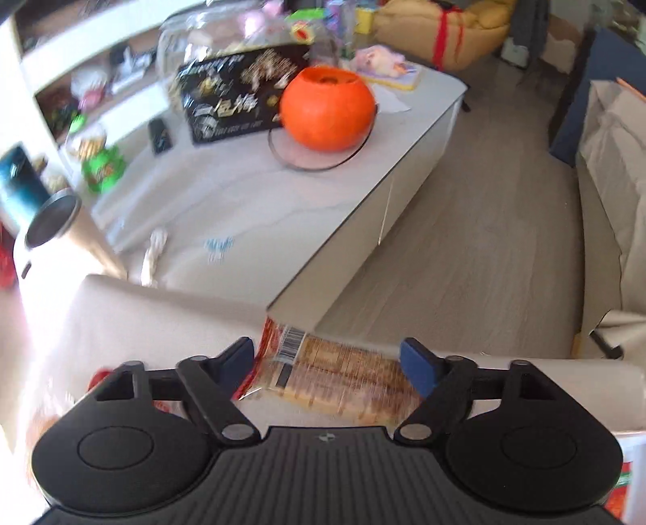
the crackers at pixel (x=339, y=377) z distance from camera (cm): 14
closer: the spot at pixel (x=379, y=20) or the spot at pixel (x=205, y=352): spot at pixel (x=205, y=352)
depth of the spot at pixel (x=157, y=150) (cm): 49
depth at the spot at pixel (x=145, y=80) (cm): 119
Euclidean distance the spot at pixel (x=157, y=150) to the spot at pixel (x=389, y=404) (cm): 59
